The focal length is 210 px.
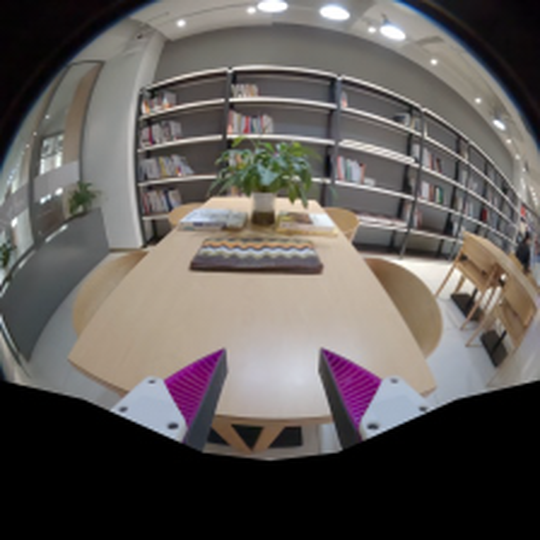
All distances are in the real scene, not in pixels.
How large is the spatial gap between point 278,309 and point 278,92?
235.1 centimetres

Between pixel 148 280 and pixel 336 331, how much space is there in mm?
454

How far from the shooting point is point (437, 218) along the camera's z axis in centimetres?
233.8

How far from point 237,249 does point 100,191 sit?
2.535 meters

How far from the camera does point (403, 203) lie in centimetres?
225.2

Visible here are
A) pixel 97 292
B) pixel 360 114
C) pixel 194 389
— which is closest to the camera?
pixel 194 389

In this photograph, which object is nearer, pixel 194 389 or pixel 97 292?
pixel 194 389

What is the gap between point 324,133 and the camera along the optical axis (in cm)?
192.4

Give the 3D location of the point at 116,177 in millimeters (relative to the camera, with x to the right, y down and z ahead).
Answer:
(-1780, -1068, 1762)

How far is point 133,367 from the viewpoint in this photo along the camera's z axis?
0.260 meters

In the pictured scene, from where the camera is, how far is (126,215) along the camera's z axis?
2.025 m

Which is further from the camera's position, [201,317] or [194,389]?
[201,317]

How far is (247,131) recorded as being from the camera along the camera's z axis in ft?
5.902

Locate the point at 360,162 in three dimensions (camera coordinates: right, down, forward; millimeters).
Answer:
(1048, -1243, 2073)

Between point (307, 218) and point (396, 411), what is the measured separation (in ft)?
2.655

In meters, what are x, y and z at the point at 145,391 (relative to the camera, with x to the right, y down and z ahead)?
(-0.064, 0.063, 0.080)

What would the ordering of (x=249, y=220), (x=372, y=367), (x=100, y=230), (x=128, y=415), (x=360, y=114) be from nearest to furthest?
1. (x=128, y=415)
2. (x=372, y=367)
3. (x=249, y=220)
4. (x=360, y=114)
5. (x=100, y=230)

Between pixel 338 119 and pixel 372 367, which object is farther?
pixel 338 119

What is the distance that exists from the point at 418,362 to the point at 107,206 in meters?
2.991

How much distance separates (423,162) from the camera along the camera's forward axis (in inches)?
69.92

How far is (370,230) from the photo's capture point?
99.73 inches

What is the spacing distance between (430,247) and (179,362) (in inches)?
139.01

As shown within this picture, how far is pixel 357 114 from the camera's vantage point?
1.590 m
